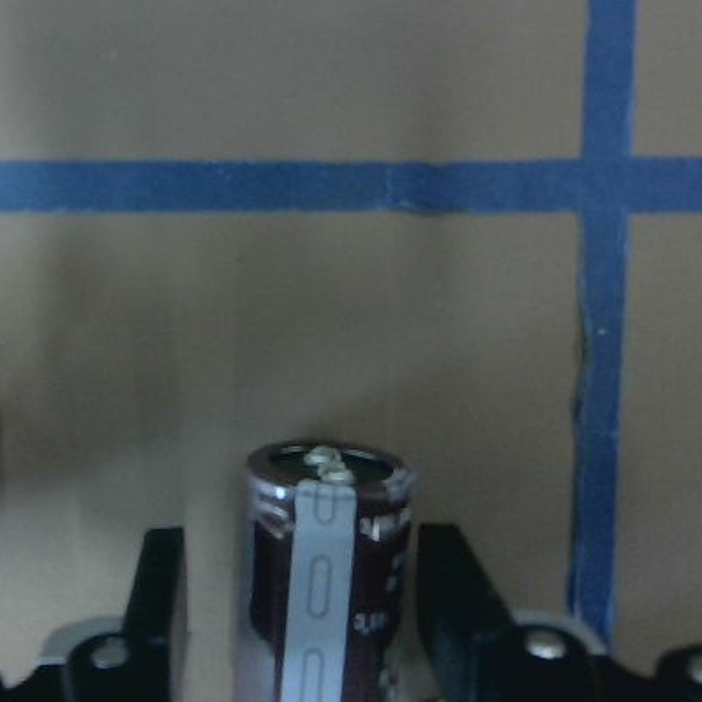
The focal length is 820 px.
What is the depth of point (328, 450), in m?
0.15
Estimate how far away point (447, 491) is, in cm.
16.3
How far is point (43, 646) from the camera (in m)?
0.16
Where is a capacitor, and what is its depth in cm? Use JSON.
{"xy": [327, 500], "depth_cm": 13.2}
